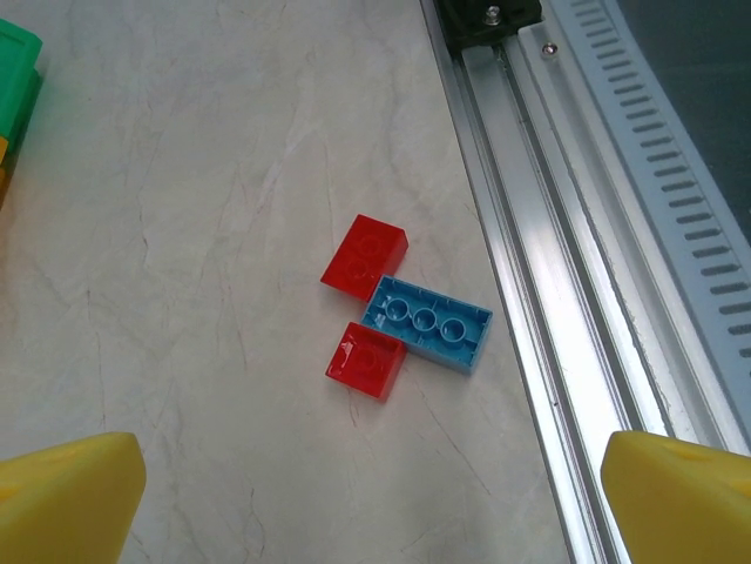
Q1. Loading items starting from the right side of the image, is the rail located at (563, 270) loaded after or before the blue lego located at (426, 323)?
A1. before

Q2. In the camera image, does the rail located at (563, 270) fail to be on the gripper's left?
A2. yes

